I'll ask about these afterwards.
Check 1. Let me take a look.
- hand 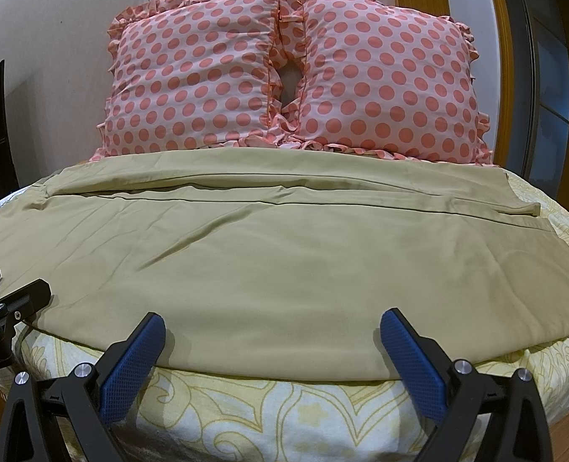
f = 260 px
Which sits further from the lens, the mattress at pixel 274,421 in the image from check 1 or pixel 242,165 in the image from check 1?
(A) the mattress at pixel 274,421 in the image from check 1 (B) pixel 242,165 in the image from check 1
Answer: B
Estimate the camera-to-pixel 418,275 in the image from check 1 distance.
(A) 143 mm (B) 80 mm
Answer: A
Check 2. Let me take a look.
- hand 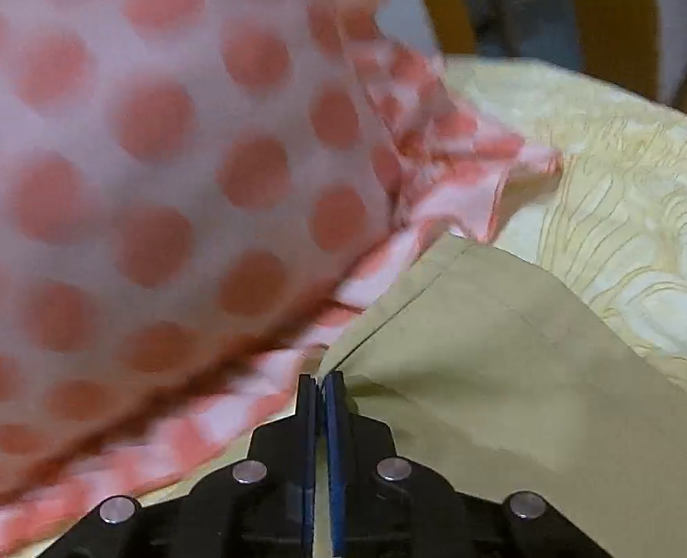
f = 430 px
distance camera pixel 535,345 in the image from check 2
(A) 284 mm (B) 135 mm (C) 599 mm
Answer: B
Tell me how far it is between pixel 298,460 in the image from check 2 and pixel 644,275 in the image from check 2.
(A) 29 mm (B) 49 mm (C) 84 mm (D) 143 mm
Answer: D
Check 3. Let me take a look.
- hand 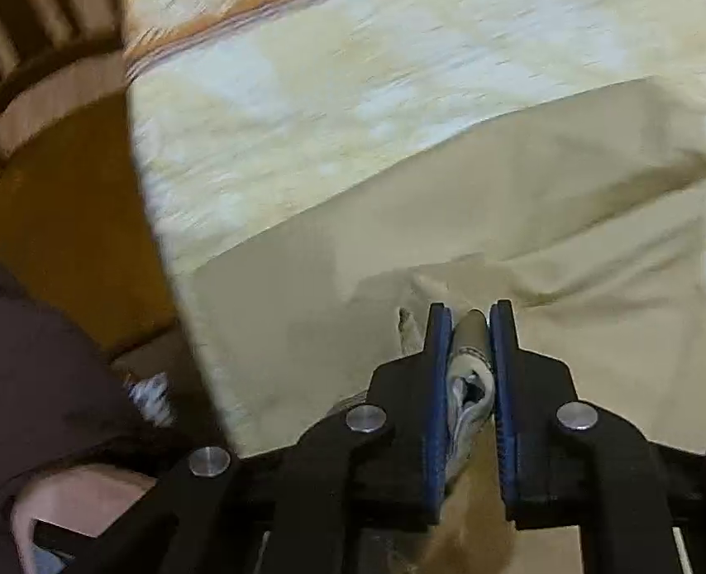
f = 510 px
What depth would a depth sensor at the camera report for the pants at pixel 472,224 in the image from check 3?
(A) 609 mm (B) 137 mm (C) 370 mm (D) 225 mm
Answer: D
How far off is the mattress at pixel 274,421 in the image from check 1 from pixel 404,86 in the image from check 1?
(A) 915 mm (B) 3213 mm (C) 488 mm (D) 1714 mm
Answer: C
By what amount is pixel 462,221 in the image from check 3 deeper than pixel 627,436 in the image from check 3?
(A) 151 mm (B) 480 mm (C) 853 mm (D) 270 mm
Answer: A
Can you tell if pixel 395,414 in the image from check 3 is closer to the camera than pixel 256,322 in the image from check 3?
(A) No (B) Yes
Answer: B
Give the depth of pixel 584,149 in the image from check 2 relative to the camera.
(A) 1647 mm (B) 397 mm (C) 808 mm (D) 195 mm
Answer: D
